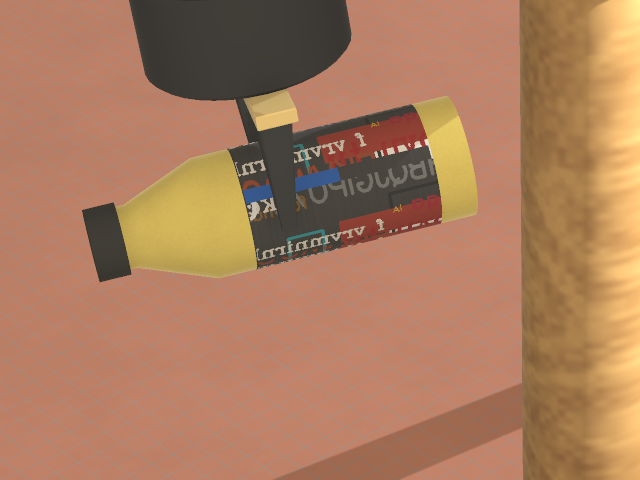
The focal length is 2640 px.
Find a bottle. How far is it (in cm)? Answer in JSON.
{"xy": [333, 197], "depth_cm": 104.5}
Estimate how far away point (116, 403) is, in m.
1.180
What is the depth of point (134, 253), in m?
1.050
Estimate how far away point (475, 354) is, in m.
1.203
